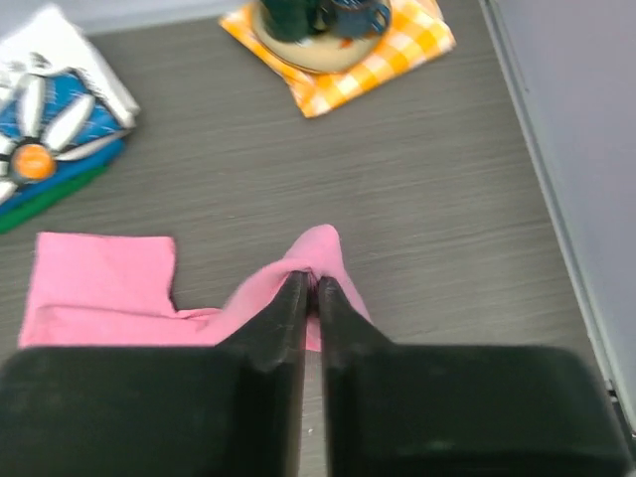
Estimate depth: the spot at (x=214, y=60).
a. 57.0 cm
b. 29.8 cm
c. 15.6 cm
a. 57.0 cm
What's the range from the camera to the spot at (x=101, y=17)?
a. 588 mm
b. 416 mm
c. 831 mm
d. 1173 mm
a. 588 mm
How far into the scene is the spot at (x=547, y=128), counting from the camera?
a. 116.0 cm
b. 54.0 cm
b. 54.0 cm
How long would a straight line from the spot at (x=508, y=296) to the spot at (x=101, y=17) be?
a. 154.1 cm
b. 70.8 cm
b. 70.8 cm
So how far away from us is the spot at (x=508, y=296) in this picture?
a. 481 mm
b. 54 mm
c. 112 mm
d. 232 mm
a. 481 mm
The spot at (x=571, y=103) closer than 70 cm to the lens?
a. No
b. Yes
b. Yes
